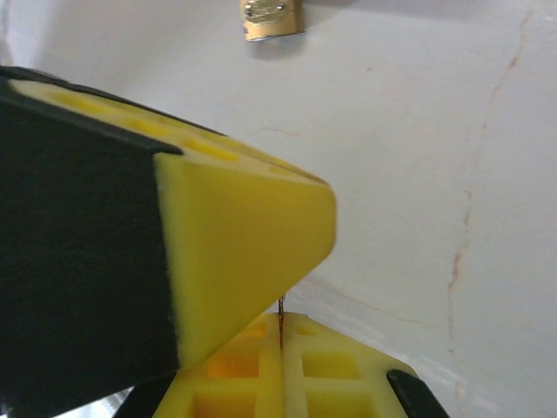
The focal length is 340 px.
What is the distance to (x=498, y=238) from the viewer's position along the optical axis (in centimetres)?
11.9

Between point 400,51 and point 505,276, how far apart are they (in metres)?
0.10

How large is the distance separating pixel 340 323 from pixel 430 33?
0.12m

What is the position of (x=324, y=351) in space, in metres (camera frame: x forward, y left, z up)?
(0.071, -0.010, -0.030)

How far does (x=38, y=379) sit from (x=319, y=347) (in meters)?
0.05

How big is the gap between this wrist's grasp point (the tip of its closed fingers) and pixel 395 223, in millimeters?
70

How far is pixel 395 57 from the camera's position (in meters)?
0.14

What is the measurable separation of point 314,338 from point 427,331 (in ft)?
0.25

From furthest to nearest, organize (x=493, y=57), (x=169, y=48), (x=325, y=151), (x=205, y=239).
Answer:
(x=169, y=48), (x=325, y=151), (x=493, y=57), (x=205, y=239)

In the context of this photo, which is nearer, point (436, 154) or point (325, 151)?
point (436, 154)

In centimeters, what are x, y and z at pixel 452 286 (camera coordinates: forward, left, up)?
(12.6, -6.6, -2.9)

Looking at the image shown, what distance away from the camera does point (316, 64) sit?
157 mm

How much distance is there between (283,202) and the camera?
0.198 feet

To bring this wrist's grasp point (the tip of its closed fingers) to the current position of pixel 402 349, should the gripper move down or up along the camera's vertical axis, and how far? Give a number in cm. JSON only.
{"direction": "down", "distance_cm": 2.2}

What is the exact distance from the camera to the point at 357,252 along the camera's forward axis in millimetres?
145

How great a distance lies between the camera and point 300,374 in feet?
0.20

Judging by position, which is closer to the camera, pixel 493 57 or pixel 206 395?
pixel 206 395

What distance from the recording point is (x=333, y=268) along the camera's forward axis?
15.0 cm

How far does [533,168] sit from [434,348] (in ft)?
0.24

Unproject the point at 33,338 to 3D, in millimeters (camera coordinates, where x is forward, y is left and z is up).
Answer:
(51, 37, -20)

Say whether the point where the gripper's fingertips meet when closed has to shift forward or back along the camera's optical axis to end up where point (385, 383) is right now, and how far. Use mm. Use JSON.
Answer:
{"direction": "back", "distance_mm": 35}

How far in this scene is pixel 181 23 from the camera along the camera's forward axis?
0.668 feet

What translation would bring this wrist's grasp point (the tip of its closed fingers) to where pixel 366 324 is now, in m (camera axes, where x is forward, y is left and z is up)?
(0.048, -0.036, -0.015)

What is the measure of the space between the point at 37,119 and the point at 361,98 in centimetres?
12.8

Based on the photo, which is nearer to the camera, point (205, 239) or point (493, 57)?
point (205, 239)

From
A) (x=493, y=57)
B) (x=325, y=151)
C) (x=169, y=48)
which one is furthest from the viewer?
(x=169, y=48)

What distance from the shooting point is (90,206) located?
0.152 feet
